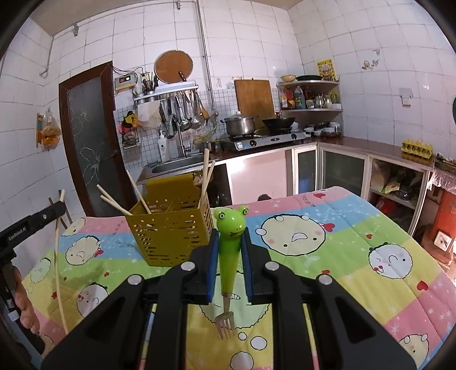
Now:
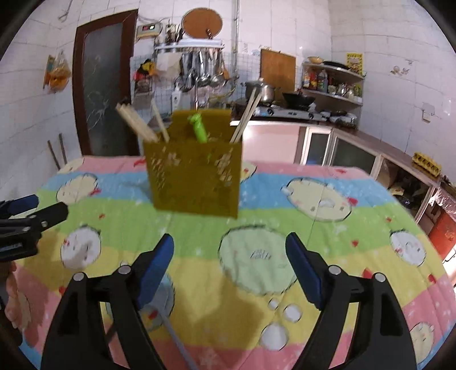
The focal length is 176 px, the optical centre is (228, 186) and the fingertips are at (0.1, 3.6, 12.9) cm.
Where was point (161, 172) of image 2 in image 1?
[145, 238]
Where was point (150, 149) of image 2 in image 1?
[131, 220]
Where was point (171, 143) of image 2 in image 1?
[147, 215]
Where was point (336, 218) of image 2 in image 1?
[308, 250]
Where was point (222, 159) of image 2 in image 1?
[189, 223]
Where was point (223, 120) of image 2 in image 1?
[189, 184]
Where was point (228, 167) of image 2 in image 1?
[195, 229]
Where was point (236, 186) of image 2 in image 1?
[205, 242]
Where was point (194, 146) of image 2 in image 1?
[165, 215]
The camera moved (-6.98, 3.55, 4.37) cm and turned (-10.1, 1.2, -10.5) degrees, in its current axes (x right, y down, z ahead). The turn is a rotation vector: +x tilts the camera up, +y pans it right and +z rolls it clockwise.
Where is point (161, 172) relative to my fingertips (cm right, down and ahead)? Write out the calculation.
Match in image 1: (145, 238)
Lens distortion: too large to triangulate
Depth ≈ 26.2 cm
Right of the camera ≈ -10.5 cm
Down from the camera ≈ -2.2 cm
Offset = (right, down, depth) − fingertips = (-10.5, -2.2, 26.2) − (0.1, 3.6, 12.9) = (-10.6, -5.8, 13.3) cm
Between the fingers? no
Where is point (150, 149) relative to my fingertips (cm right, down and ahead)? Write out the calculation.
Match in image 1: (131, 220)
Lens distortion: too large to triangulate
Depth ≈ 24.3 cm
Right of the camera ≈ -11.8 cm
Down from the camera ≈ -5.7 cm
Offset = (right, down, depth) − fingertips = (-11.8, -5.7, 24.3) − (0.1, 3.6, 12.9) = (-11.9, -9.3, 11.4) cm
Between the fingers? no
